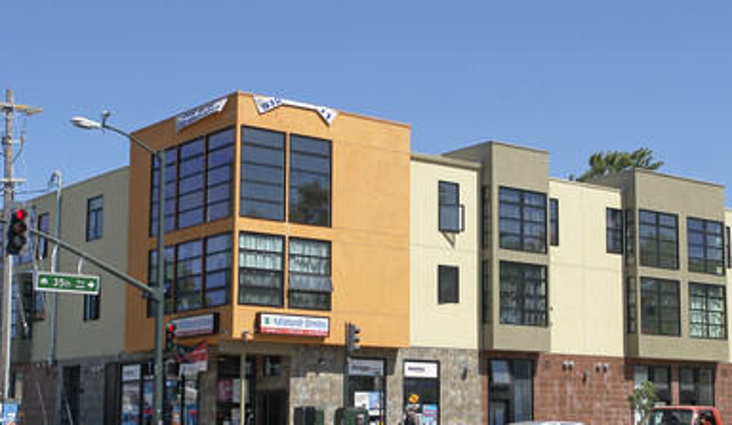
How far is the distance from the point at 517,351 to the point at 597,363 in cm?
411

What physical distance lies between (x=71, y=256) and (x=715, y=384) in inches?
1012

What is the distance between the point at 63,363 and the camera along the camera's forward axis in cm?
4431

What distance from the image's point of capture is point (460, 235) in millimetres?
39515

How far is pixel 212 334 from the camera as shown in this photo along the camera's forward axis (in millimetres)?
34415

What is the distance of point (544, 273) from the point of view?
4095cm

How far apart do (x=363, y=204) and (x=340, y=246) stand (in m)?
1.67

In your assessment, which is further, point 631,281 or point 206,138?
point 631,281

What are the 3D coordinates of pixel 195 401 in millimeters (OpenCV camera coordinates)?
(-5360, 5940, 36940)

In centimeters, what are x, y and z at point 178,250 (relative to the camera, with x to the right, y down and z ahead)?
(-597, 122, 3750)

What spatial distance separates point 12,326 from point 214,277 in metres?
16.0

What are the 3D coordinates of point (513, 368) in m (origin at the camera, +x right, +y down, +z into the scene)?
(5.17, 5.47, 40.65)

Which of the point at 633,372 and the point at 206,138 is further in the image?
the point at 633,372

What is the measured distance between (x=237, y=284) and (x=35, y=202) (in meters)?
16.7

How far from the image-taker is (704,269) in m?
45.7

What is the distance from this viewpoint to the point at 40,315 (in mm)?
46409

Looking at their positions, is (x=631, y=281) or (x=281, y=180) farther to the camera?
(x=631, y=281)

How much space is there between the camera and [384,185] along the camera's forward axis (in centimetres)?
3788

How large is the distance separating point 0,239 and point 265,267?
18561 millimetres

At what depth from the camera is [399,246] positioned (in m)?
38.0

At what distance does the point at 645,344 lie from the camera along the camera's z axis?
1702 inches
